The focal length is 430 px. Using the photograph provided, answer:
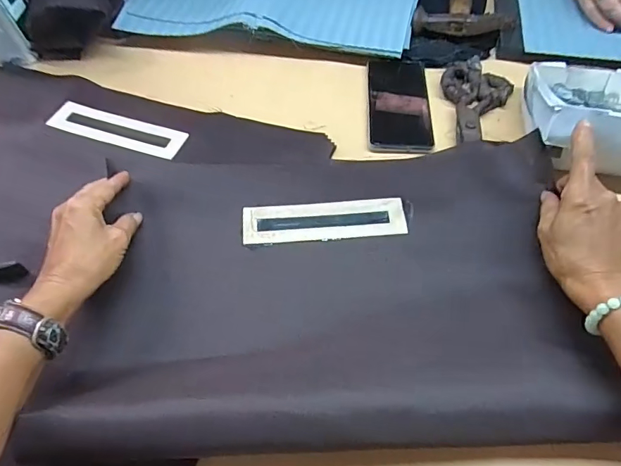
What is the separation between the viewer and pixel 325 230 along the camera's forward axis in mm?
417

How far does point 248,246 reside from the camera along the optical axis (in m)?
0.41

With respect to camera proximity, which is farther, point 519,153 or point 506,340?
point 519,153

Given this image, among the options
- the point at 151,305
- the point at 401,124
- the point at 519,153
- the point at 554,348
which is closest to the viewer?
the point at 554,348

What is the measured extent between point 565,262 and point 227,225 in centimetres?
29.7

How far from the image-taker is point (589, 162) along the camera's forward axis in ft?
1.14

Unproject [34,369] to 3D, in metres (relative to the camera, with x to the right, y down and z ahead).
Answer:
(-0.196, 0.097, 0.307)

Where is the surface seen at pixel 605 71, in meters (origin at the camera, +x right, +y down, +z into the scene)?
(0.333, -0.182, 0.482)

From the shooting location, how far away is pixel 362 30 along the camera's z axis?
1.827 ft

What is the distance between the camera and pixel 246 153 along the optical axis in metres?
0.47

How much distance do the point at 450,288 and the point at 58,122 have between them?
454 millimetres

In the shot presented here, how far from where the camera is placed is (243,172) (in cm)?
45.2

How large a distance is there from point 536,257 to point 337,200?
18.7 centimetres

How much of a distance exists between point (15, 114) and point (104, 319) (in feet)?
0.94

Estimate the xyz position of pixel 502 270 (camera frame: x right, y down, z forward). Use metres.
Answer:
(0.166, 0.033, 0.370)

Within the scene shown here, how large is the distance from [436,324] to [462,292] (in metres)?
0.04

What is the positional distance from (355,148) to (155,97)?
25.9cm

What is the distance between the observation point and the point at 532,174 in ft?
1.40

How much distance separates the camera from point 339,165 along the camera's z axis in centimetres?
46.0

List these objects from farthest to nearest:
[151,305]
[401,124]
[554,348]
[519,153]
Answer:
[401,124], [519,153], [151,305], [554,348]

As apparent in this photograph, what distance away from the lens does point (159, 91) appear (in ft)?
1.77

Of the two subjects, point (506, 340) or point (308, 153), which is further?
point (308, 153)

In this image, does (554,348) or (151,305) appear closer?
(554,348)
